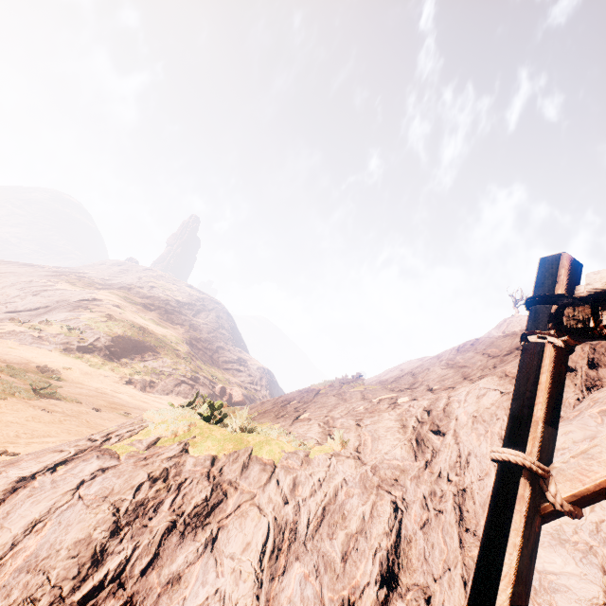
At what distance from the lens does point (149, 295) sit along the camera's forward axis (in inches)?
2452

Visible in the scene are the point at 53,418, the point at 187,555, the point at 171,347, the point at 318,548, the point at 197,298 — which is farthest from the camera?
the point at 197,298

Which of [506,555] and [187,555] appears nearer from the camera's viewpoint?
[506,555]

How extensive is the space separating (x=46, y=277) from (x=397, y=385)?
67585 millimetres

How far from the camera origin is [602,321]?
1.94 meters

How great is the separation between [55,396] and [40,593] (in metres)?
16.5

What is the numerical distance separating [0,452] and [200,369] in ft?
122

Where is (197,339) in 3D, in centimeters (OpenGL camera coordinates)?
(-2060, -711, -5912)

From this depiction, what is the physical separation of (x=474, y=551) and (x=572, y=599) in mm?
1481

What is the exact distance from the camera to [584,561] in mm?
2693

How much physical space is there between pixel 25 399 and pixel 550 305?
18.3m

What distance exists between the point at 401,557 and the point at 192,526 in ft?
8.57

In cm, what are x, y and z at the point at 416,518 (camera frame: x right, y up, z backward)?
(158, -300, -422)

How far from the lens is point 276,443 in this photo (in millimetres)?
4820

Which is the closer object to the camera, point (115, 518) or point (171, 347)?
point (115, 518)

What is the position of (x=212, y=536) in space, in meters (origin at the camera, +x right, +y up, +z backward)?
(-1.02, -2.64, -3.42)

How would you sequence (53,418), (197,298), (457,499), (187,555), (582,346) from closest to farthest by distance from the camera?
(187,555) < (457,499) < (582,346) < (53,418) < (197,298)

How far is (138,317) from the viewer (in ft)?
156

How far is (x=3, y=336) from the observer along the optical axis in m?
24.1

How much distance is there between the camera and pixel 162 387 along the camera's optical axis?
31656 millimetres

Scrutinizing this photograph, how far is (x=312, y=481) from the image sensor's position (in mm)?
4395

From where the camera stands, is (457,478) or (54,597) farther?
(457,478)

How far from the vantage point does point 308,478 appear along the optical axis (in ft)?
14.4
